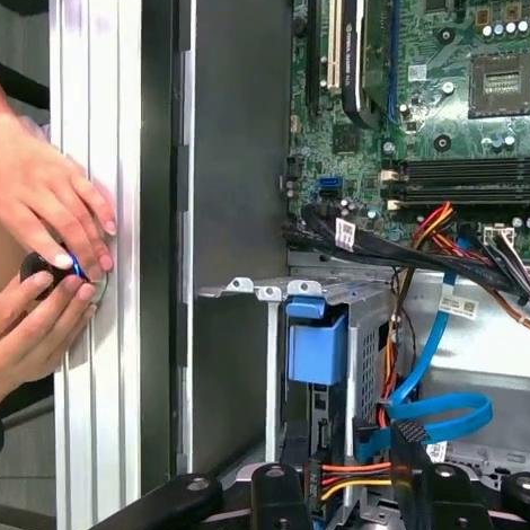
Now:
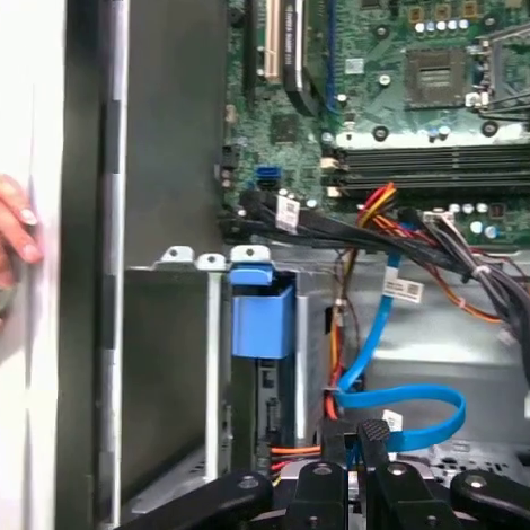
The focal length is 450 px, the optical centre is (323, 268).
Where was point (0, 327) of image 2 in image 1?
[96, 312]
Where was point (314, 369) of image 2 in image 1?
[365, 389]
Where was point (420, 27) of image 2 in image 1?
[487, 30]
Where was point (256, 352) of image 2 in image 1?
[309, 378]
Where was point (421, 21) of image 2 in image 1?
[488, 24]
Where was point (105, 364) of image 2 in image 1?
[179, 381]
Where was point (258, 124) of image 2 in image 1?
[321, 134]
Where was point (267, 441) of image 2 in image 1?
[318, 459]
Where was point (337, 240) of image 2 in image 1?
[393, 260]
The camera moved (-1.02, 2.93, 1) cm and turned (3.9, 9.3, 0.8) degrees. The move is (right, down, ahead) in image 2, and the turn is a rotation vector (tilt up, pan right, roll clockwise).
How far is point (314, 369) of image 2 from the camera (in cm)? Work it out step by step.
In image 1: (365, 389)
Lens distortion: small
Corrected for the turn = (365, 389) rotated by (-3.9, -9.3, -0.8) degrees = (294, 422)
Disparity in y = 422 − 369 = 53 px
Pixels from centre = 422 − 268 = 154 px
Depth = (focal length × move down − pixels from centre × move ahead) ÷ disparity = (450 × 2.93 − 154 × 1) ÷ 53 = (1318.5 − 154) ÷ 53 = 1164.5 ÷ 53 = 22.0 cm
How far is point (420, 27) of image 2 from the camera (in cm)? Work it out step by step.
In image 1: (487, 30)
Lens distortion: small
Corrected for the turn = (487, 30) rotated by (-3.9, -9.3, -0.8) degrees = (402, 75)
Disparity in y = 75 − 27 = 48 px
Pixels from centre = 75 − 268 = -193 px
Depth = (focal length × move down − pixels from centre × move ahead) ÷ disparity = (450 × 2.93 − (-193) × 1) ÷ 48 = (1318.5 − (-193)) ÷ 48 = 1511.5 ÷ 48 = 31.5 cm
